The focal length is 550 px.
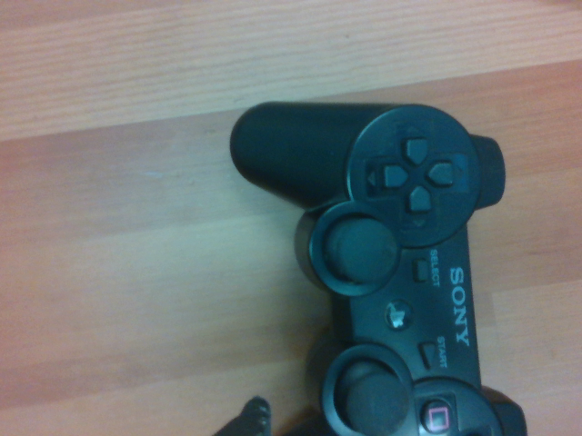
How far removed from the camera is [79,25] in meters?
0.221

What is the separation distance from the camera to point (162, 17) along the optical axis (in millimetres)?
223

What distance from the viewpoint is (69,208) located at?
219mm

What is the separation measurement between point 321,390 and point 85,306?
0.103m

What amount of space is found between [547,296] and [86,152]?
0.630 feet

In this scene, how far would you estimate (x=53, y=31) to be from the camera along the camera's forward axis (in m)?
0.221

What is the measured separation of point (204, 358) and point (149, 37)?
13.0 centimetres

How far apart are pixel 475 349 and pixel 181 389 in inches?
4.40

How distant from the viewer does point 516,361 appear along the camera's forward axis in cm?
22.1

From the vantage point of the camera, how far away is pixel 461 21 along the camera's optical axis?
0.738 feet

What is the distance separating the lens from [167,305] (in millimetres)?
219

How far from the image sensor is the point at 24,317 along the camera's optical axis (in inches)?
8.56

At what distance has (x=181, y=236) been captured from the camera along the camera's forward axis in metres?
0.220

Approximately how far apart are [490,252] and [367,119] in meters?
0.086

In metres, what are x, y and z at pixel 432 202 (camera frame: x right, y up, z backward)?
(0.045, 0.003, -0.177)

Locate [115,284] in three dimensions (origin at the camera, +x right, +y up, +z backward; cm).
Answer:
(-7.0, -2.9, -21.8)

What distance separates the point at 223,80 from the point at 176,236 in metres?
0.066

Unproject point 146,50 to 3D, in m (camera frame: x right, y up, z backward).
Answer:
(-0.058, 0.065, -0.222)
